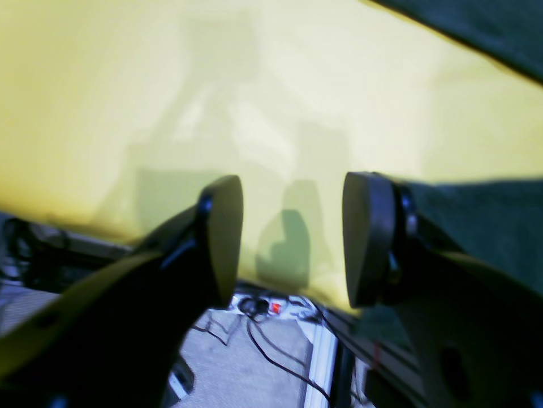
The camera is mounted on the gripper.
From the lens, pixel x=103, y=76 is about 16.9 cm away.
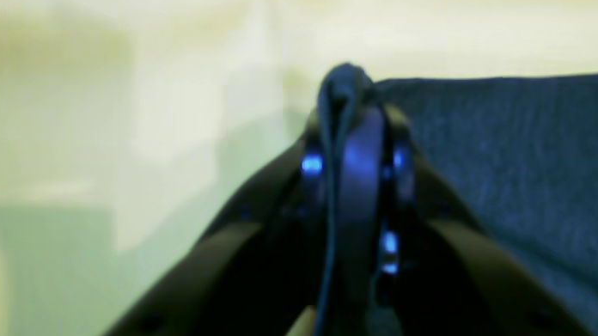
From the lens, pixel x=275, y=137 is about 13.7 cm away.
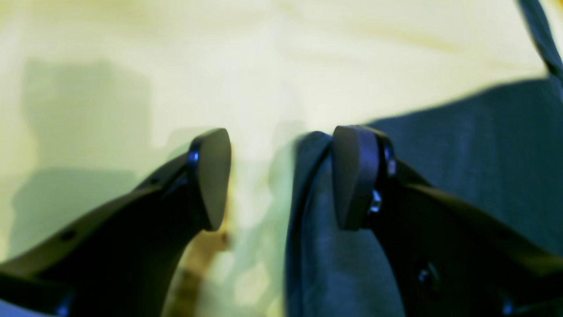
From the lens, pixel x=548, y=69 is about 26.3 cm away.
